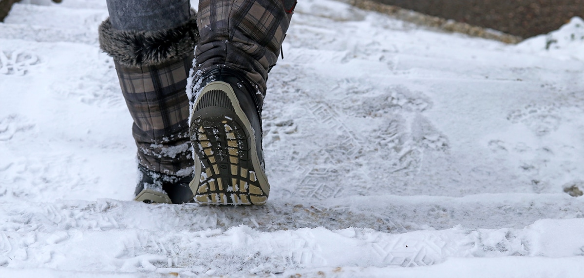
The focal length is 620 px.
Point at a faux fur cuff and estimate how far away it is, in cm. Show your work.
Position in the image: (149, 44)
Opposite edges: (100, 46), (198, 39)
Span in the image = sqrt((198 - 100)**2 + (46 - 39)**2) = 98 px
Real span ~ 13.7 cm
Depth = focal length * real span / span in the image = 620 * 13.7 / 98 = 86.7 cm
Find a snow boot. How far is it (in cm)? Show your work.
Position in the image: (228, 142)
Opposite edges: (223, 67), (234, 204)
Span in the image = sqrt((234 - 223)**2 + (204 - 67)**2) = 137 px
Real span ~ 17.5 cm
Depth = focal length * real span / span in the image = 620 * 17.5 / 137 = 79.2 cm
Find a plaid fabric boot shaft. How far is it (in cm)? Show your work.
Position in the image: (157, 103)
Opposite edges: (146, 31), (169, 201)
Span in the image = sqrt((169 - 146)**2 + (201 - 31)**2) = 172 px
Real span ~ 24.9 cm
Depth = focal length * real span / span in the image = 620 * 24.9 / 172 = 89.8 cm
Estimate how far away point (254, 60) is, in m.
0.815
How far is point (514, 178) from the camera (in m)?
1.103
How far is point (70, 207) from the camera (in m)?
0.859
